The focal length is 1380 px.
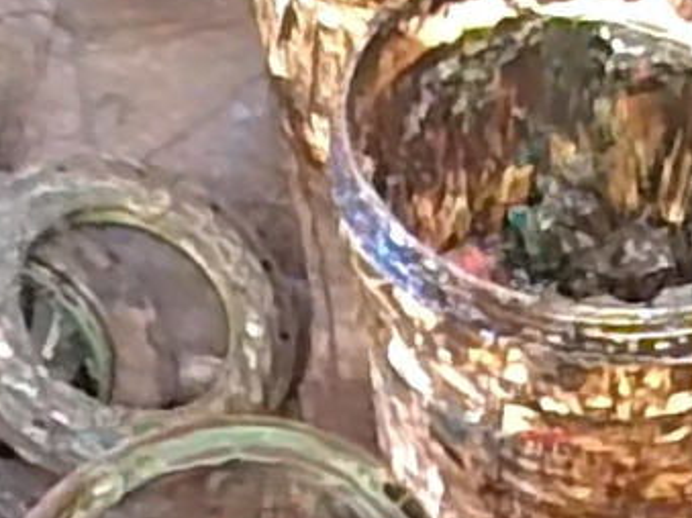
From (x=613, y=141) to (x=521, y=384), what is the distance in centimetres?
27.7

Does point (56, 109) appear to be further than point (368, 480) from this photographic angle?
Yes

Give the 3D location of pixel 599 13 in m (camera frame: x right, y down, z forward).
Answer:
(0.157, -0.153, 0.847)

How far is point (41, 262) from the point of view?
3.203ft

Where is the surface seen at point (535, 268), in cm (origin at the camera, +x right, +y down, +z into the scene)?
(13.2, 0.6, 94.8)

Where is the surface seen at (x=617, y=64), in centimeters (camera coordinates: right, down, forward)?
(17.3, -12.5, 86.8)

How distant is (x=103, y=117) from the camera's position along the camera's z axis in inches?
47.75

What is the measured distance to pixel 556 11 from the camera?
85.0cm

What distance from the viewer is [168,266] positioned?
109.7 cm

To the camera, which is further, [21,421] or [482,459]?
[21,421]

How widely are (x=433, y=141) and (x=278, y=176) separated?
29.7 cm

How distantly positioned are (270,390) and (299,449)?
485mm

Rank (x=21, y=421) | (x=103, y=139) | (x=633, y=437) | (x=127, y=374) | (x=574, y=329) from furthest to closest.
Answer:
(x=103, y=139) → (x=127, y=374) → (x=21, y=421) → (x=633, y=437) → (x=574, y=329)

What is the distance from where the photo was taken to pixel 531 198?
3.092 ft

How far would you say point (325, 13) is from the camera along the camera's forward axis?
3.349ft

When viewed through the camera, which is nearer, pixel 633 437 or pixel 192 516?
pixel 633 437

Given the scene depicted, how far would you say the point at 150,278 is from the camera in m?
1.09

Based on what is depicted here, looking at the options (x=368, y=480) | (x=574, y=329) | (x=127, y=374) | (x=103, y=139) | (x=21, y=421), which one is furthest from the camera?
(x=103, y=139)

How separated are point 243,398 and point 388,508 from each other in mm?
473

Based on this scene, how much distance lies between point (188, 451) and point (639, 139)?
21.06 inches

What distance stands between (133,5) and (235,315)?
0.45 metres

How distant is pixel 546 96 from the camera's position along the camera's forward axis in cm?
89.6

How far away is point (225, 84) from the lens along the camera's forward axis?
1.23 meters
